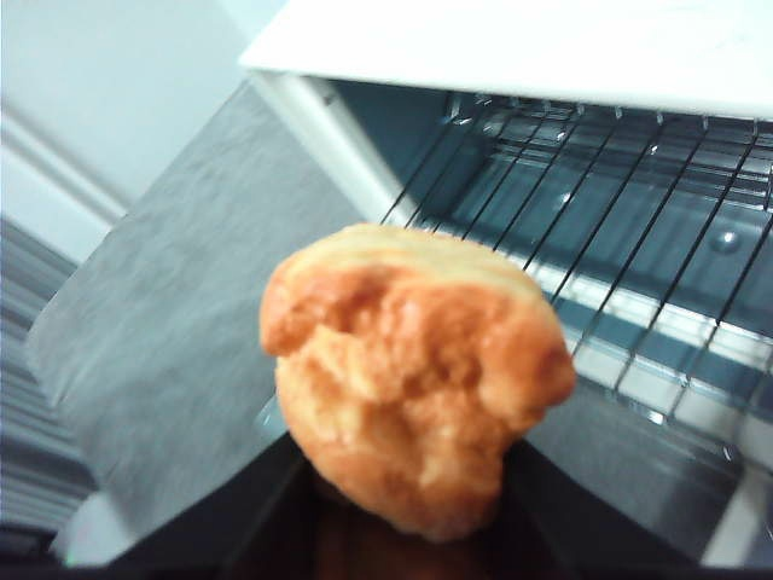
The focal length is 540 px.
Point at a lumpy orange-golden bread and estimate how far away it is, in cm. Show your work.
Pixel: (411, 375)
Edge pixels: (272, 276), (517, 439)
Span in the image = √((517 − 272)² + (439 − 276)²) = 294 px
Real span ≈ 4.5 cm
Distance from the camera = focal length × real span ÷ span in the image = 540 × 4.5 ÷ 294 = 8.3 cm
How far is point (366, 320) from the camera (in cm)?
7.8
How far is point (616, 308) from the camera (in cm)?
29.8
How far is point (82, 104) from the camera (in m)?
1.238
